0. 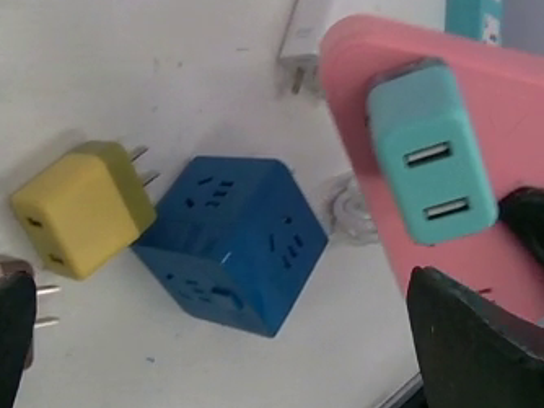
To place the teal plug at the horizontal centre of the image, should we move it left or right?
Left.
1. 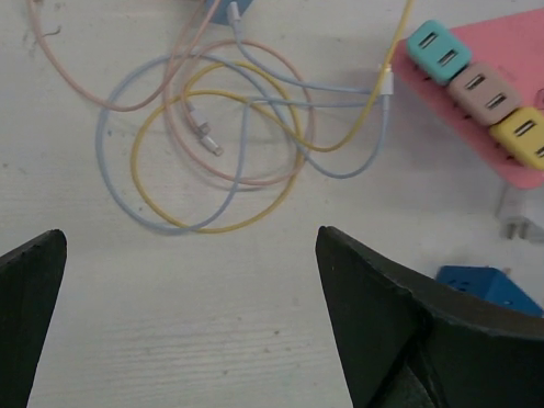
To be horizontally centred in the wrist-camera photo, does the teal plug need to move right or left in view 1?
Left.
